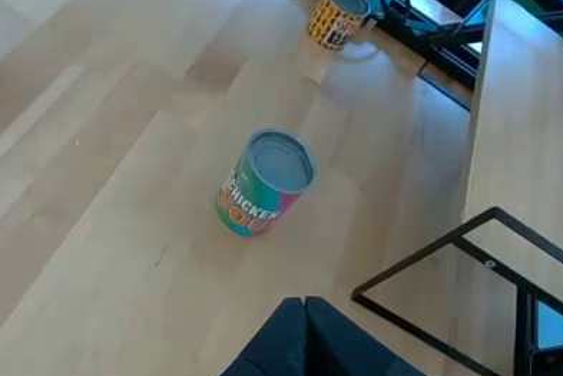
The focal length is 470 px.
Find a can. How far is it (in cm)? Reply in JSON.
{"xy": [272, 175], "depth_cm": 38.9}
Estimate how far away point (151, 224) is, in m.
0.413
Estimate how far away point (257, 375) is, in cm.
6.7
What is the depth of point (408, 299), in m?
0.495
